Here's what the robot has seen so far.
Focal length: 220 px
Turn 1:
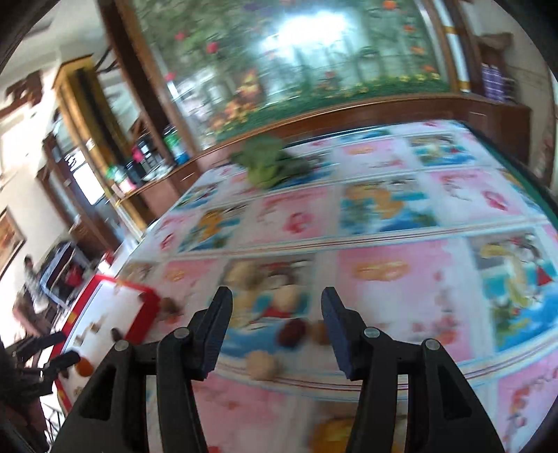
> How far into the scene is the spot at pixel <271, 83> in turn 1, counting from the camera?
103.3 cm
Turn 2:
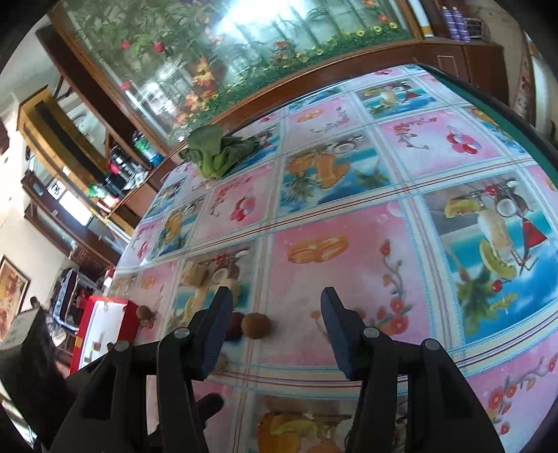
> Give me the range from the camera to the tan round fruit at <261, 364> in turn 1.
14.2 cm
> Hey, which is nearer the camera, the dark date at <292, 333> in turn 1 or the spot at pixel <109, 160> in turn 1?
the dark date at <292, 333> in turn 1
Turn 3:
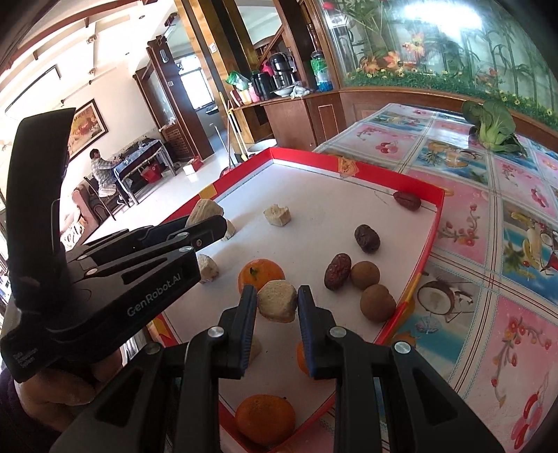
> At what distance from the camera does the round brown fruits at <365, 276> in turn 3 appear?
13.9 cm
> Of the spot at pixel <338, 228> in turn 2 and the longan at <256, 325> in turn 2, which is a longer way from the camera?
the spot at pixel <338, 228> in turn 2
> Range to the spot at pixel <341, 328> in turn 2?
7.7 cm
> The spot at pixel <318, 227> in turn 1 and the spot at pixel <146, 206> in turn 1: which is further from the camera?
the spot at pixel <146, 206> in turn 1
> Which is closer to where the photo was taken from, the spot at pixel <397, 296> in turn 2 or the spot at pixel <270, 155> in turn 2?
the spot at pixel <397, 296> in turn 2
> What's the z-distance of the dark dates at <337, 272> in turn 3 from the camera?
14.8 cm
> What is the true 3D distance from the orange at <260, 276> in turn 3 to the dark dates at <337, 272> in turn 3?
5.5 cm
